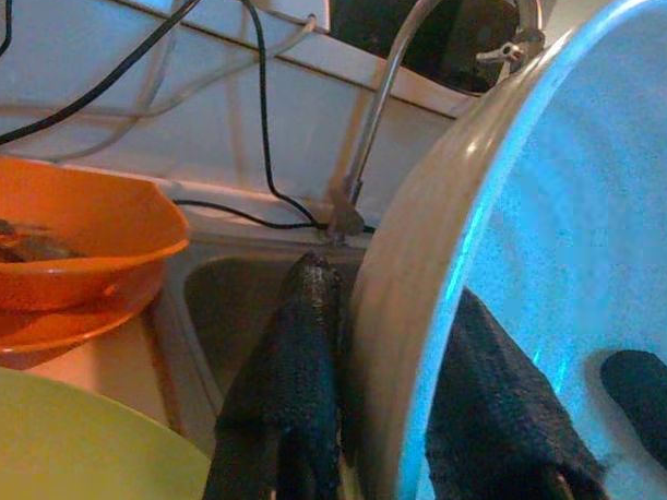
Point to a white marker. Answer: I can't answer that: there isn't a white marker in the photo.
Any idea how far the surface at (297, 228) is from the surface at (153, 329) (centimeters)? Answer: Approx. 29 cm.
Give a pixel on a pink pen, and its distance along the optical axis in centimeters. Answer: I'd need a view that shows the pink pen, and this one doesn't.
Could you figure out which of the surface at (221, 22) and the faucet at (380, 103) is farther away? Answer: The faucet at (380, 103).
